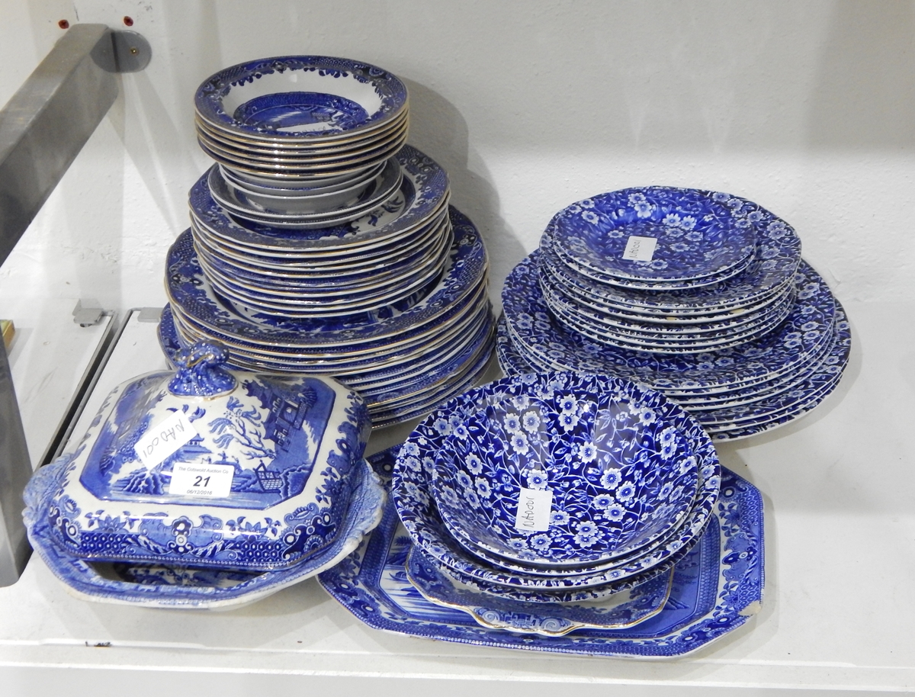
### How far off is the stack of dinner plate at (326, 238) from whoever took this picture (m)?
Approx. 1.162 meters

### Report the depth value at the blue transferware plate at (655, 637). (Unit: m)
Approx. 1.054 meters

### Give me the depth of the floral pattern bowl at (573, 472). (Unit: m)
Approx. 1.158 meters

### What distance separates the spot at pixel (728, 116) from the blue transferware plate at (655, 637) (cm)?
Approx. 49.8 centimeters

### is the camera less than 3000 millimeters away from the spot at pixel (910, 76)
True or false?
True

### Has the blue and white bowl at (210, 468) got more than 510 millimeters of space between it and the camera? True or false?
True

